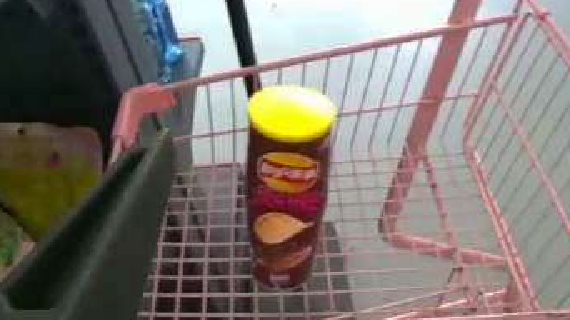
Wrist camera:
Operator: How far from the camera would you say pixel 72,157 is, in m?
Robot: approximately 0.572 m
Operator: What's the distance to pixel 7,245 from the camera position, in m?
Robot: approximately 0.585 m
Operator: Check whether the distance from the camera to pixel 0,250 exceeds 1 m. True or false?
Robot: false
Operator: How far into the scene is pixel 130,127, counting from the camera, in m?
Robot: approximately 0.538 m
Operator: how far away is pixel 149,79 from the camera in this shot
I need it in m.
Robot: approximately 0.665 m
Operator: For this image, is the camera closer to pixel 29,207 or not, when compared with pixel 115,279? True or false?
Robot: false
